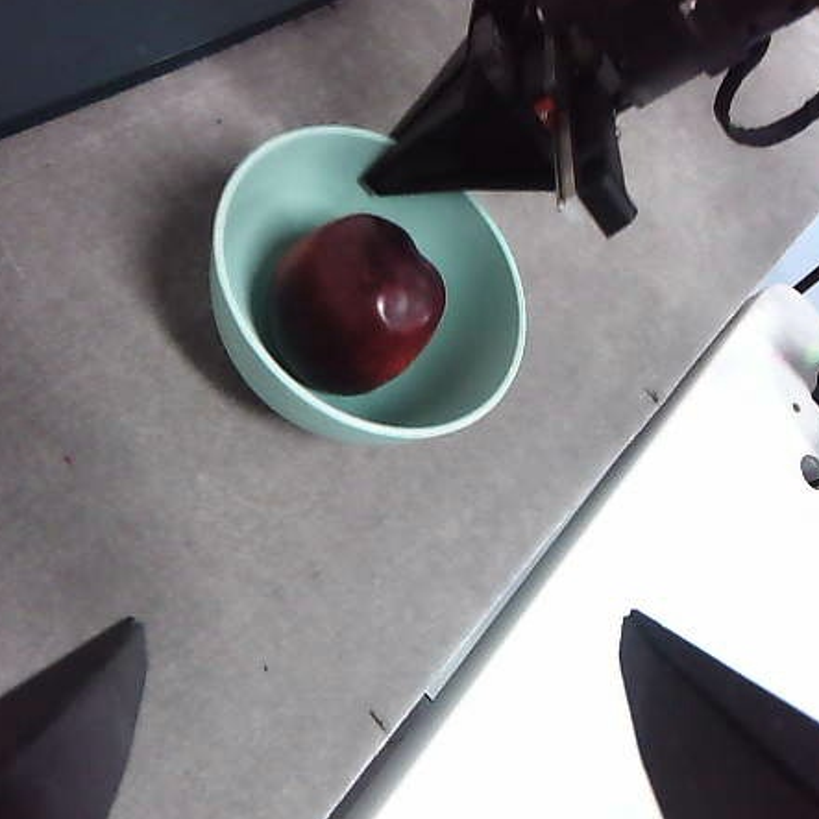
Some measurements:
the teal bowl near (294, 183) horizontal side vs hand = left
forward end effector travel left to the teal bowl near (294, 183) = 22.6 cm
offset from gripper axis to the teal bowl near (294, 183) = left: 3.5 cm / up: 4.9 cm
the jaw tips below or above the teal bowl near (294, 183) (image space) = below
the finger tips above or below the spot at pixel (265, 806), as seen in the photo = above
